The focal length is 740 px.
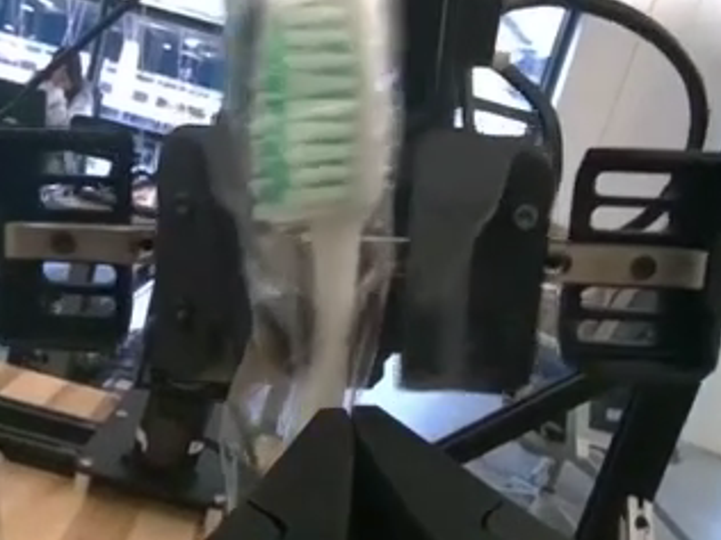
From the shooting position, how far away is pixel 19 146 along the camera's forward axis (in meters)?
0.183

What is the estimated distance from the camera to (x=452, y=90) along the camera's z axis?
194mm

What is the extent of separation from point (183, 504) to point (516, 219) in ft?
1.540

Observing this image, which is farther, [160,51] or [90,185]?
[160,51]

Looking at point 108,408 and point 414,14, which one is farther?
point 108,408

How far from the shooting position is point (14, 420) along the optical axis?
59.5 cm

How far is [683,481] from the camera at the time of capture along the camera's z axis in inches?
144.31

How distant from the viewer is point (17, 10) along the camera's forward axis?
13.320ft

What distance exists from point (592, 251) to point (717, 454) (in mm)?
4360

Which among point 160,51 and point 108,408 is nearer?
point 108,408

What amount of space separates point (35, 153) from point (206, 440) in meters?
0.445

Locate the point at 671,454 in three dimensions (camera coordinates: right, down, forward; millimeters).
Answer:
(237, 143, 584)

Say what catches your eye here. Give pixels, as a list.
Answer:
- wrapped green toothbrush (295, 131)

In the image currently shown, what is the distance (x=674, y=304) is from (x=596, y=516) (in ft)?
1.503

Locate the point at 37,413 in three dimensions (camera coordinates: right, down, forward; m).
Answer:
(-0.282, 0.125, 0.615)

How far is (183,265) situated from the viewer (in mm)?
172

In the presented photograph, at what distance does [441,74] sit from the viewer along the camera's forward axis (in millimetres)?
193

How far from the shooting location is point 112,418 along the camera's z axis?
62.8 centimetres
